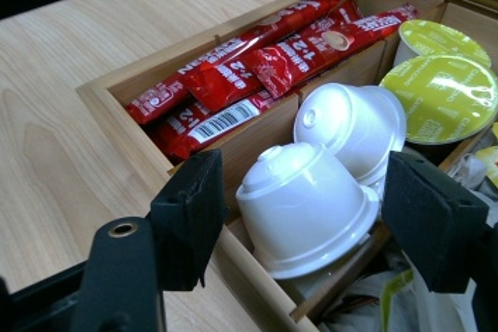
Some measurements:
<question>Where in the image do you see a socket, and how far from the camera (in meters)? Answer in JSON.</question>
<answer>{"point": null, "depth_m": null}</answer>
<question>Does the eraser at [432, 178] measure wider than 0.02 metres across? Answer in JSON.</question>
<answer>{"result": null}</answer>
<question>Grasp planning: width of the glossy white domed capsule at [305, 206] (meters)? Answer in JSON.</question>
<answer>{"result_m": 0.038}</answer>
